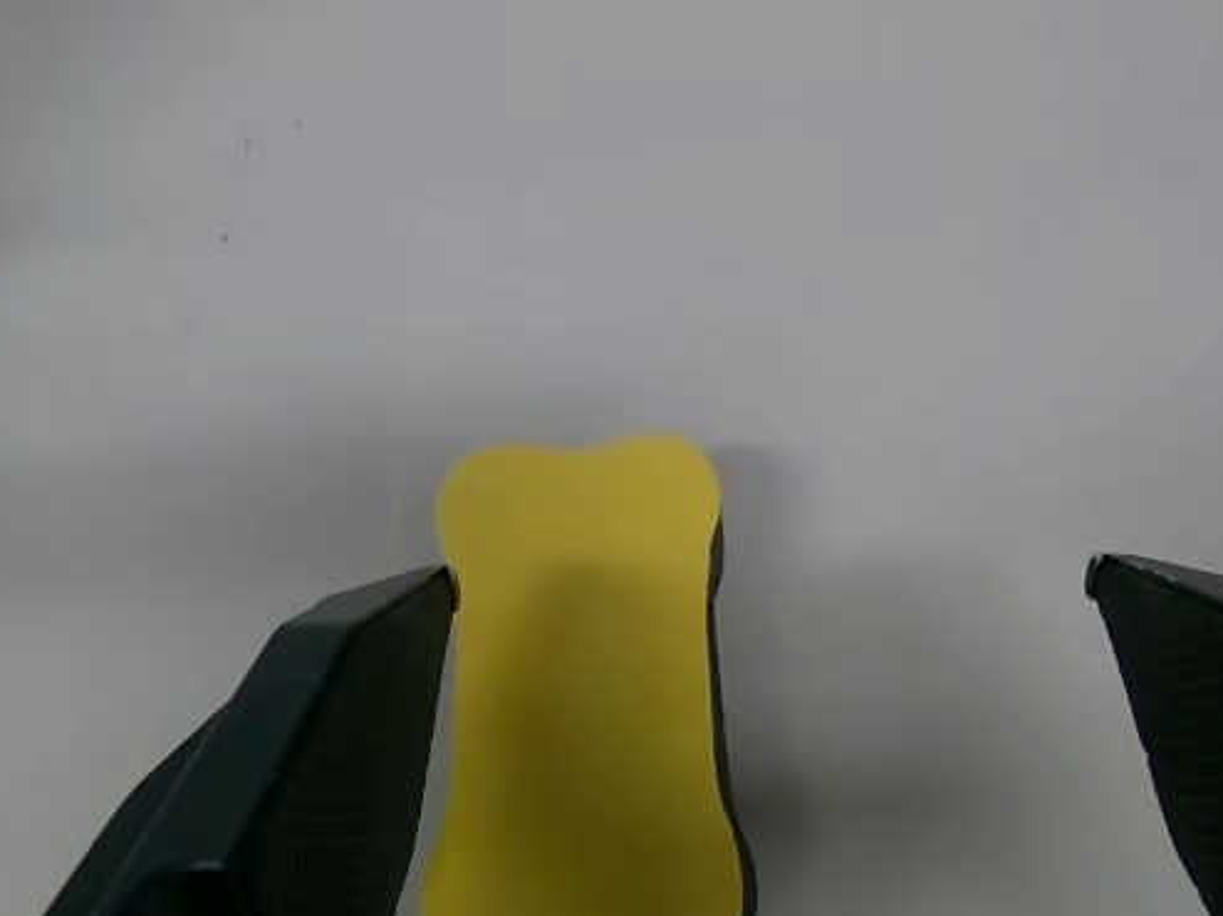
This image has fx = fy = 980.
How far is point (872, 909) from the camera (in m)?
0.11
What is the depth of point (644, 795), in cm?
10.5
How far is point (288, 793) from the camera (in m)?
0.06
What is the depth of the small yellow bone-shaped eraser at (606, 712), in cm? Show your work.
Physical size: about 3.0 cm
Edge pixels: (454, 723), (718, 704)
Size in the image = sqrt((718 - 454)^2 + (723 - 704)^2) = 265 px
Depth = focal length * physical size / size in the image = 980 * 3.0 / 265 = 11.1 cm
